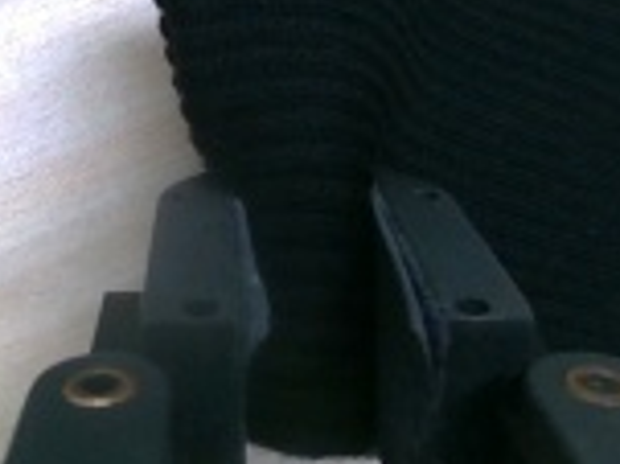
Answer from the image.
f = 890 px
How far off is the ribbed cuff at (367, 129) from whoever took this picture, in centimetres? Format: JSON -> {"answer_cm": 11.7}
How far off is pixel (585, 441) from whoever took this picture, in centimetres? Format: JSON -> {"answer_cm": 6.7}
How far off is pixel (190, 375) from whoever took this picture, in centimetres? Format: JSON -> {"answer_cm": 7.7}
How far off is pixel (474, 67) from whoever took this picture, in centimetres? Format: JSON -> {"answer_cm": 14.8}
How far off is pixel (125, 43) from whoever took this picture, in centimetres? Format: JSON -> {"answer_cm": 14.0}
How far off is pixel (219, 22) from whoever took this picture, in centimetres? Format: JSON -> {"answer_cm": 10.6}
